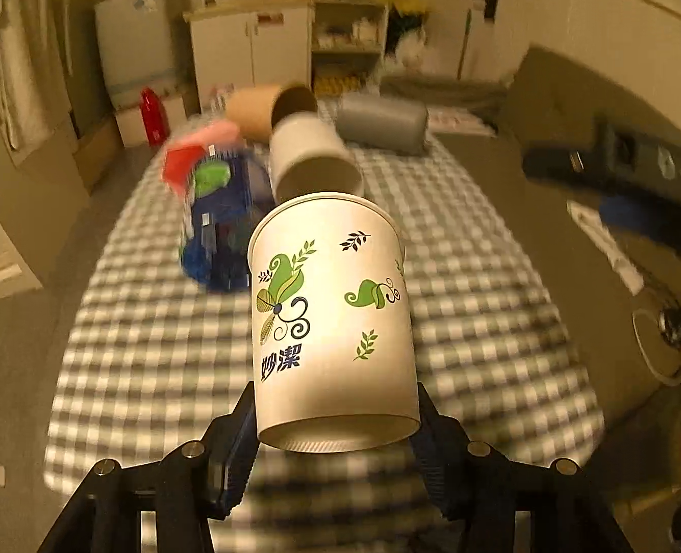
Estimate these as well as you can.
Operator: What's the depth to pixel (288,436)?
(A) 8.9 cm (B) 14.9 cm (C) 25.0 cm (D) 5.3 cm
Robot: (A) 8.9 cm
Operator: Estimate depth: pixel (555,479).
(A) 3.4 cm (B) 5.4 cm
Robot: (B) 5.4 cm
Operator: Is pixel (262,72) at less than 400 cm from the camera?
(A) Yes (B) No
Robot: (A) Yes
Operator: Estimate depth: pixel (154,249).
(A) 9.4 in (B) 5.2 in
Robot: (A) 9.4 in
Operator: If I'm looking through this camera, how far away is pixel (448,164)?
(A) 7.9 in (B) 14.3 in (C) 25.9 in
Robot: (B) 14.3 in
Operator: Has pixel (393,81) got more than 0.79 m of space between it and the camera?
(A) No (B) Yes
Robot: (B) Yes
